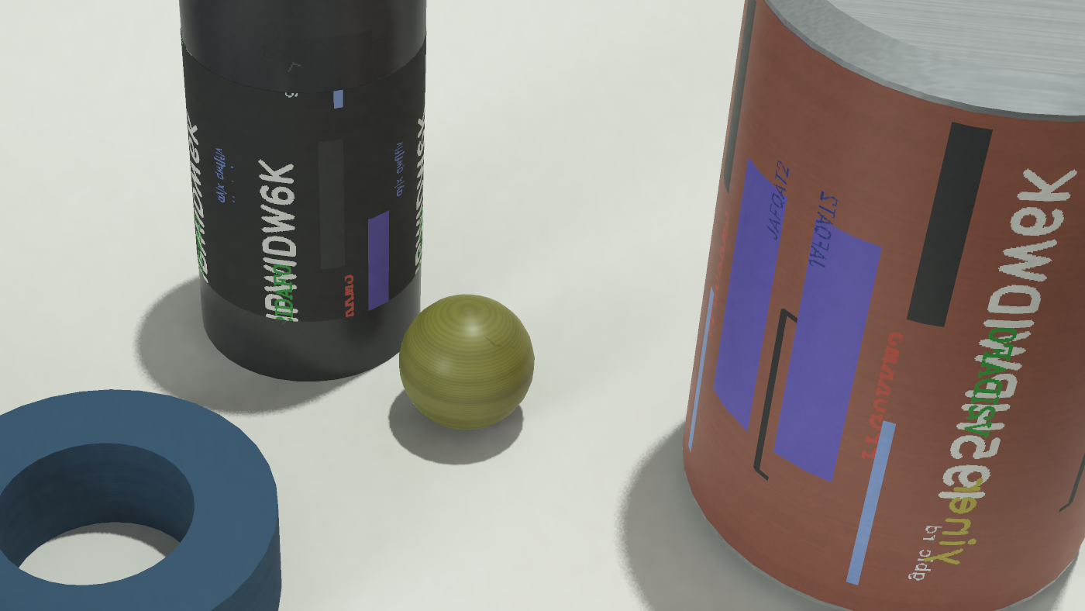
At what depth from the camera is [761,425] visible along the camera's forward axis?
0.31 meters

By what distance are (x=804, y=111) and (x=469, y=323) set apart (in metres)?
0.09

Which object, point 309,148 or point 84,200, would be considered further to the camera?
point 84,200

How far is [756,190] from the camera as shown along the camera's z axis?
0.953 feet

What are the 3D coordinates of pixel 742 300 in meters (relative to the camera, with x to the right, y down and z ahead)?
(0.032, -0.001, 0.303)

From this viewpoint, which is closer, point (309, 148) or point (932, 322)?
point (932, 322)

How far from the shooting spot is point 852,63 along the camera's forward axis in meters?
0.26

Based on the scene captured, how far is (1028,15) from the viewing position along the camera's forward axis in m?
0.27

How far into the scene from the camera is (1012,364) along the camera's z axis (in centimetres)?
28.4

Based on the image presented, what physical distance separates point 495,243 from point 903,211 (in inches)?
5.69

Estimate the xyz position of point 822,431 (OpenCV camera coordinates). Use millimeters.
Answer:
(44, 20, 300)

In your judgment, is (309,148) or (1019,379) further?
(309,148)

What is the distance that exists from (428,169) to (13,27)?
0.372 ft

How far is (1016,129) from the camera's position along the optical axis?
25.7cm

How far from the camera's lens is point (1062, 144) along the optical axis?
258 millimetres

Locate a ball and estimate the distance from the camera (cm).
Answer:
(466, 361), 34.0 cm

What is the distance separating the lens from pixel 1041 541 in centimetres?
31.5

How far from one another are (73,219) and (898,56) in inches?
7.99
